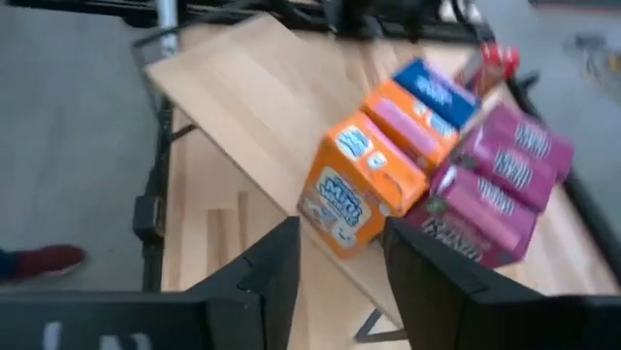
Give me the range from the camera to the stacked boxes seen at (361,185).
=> Maybe 216mm.
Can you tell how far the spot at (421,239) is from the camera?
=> Estimated at 86mm.
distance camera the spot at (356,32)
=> 698mm.
